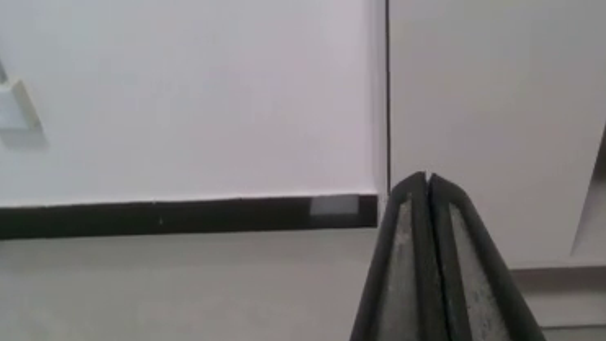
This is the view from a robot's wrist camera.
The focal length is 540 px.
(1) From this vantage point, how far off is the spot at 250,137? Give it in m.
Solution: 0.66
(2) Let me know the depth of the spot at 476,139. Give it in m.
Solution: 0.43
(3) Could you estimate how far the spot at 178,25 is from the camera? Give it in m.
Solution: 0.60
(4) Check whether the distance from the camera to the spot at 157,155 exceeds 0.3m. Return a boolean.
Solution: true
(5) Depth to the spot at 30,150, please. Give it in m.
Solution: 0.68
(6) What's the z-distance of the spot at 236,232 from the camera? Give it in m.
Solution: 0.72
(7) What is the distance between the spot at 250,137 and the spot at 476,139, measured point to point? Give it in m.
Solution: 0.31
